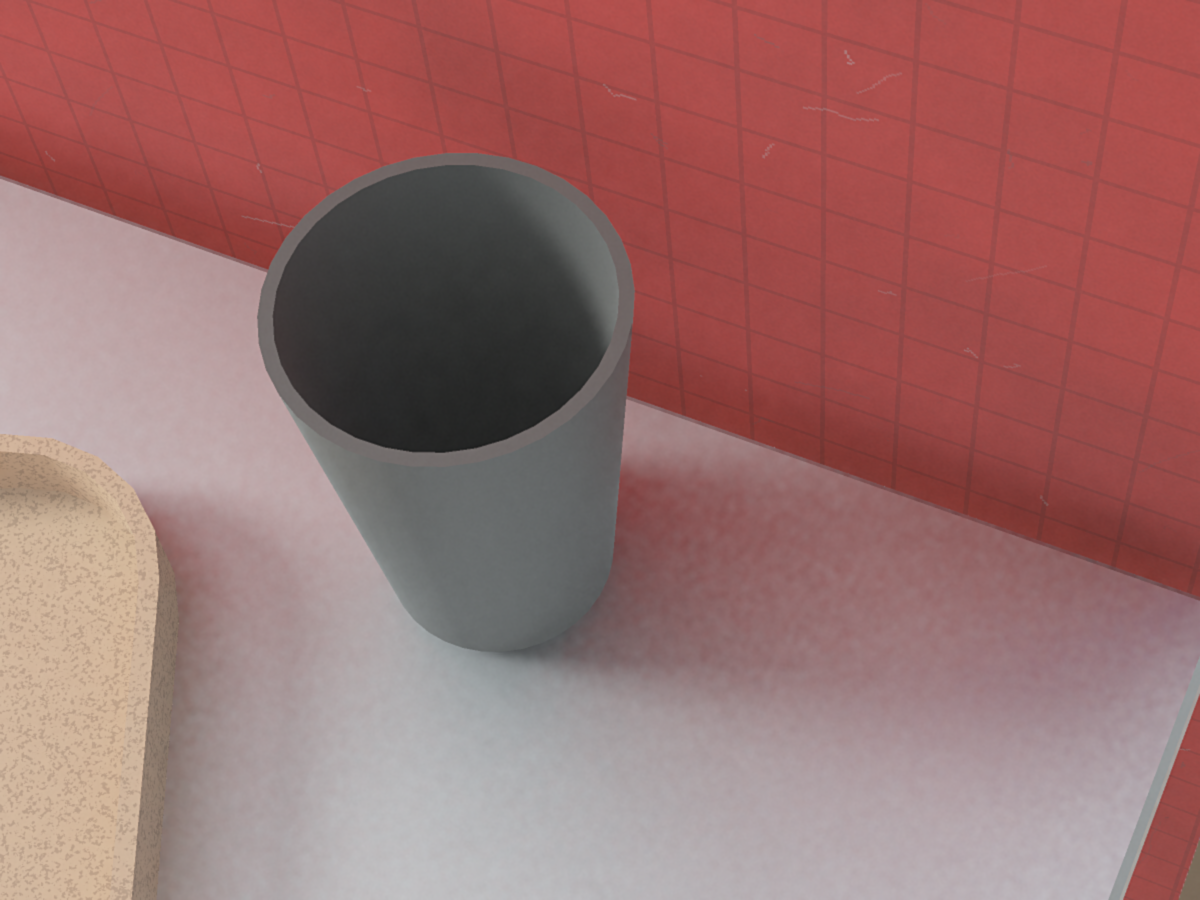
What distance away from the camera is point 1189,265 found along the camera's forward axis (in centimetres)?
47.1

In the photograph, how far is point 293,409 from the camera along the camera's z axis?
462 millimetres

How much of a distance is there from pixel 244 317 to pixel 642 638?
0.429 feet

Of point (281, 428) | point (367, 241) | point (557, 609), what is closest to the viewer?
point (367, 241)

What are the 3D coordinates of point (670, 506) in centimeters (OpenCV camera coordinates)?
(1.6, 1.3, 55.9)

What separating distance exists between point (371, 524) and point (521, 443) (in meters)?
0.052

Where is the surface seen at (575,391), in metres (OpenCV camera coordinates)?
(-0.005, -0.013, 0.531)

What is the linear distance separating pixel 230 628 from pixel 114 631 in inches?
1.01

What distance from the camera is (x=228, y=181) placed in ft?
1.996

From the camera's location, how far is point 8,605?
55.5cm

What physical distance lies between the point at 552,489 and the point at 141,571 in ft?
0.363

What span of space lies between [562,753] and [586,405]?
102 millimetres

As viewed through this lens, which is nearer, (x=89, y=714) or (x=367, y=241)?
(x=367, y=241)

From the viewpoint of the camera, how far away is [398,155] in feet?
1.848

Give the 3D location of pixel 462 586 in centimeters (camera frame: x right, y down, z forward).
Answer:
(-2.8, 2.8, 50.8)

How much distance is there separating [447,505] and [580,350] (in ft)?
0.204

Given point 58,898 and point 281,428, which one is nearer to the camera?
point 58,898

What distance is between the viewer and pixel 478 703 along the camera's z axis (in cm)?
53.7

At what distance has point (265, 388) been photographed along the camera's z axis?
0.583 meters

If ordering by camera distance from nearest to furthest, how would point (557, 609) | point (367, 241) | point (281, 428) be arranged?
point (367, 241) < point (557, 609) < point (281, 428)

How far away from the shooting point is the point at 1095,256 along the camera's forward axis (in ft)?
1.578

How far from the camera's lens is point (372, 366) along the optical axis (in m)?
0.522
